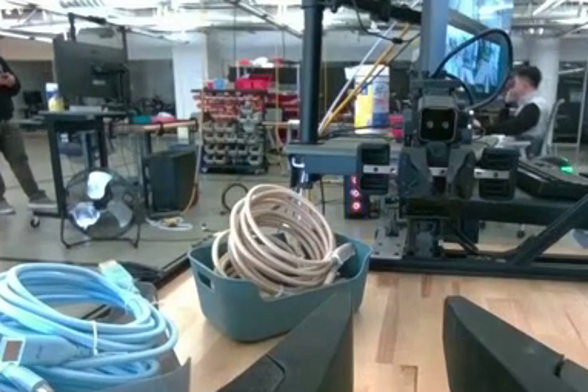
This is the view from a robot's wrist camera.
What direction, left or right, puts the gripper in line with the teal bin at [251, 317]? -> Left
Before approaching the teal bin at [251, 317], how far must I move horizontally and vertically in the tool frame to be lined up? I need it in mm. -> 105 mm left and 177 mm down
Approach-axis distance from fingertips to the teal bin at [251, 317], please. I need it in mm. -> 305 mm
